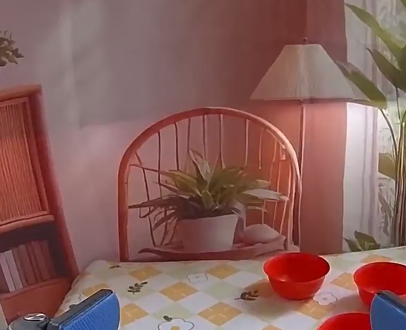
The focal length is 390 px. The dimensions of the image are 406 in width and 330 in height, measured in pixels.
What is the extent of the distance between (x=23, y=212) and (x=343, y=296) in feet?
2.27

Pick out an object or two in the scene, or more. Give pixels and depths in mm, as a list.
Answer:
- printed backdrop (198,81): 805 mm

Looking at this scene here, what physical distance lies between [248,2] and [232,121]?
259mm

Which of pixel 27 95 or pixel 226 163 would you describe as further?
pixel 226 163

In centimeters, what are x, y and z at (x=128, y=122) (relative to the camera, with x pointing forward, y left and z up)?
(80.7, 15.3, 8.8)

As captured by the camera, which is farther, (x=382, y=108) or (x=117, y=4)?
(x=382, y=108)

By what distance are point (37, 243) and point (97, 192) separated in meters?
0.20

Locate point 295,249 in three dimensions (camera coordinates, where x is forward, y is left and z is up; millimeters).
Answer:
(938, -228, -206)

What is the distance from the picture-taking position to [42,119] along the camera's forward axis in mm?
776

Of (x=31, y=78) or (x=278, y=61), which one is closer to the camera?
(x=31, y=78)

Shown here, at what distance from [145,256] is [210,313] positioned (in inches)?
12.60

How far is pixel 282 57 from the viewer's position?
0.81 m

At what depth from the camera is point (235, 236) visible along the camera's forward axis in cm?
91.8

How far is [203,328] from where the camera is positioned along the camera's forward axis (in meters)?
0.59

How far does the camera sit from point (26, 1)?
71.2cm

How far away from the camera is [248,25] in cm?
78.9

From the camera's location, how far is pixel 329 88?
0.84 meters

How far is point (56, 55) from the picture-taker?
2.457ft
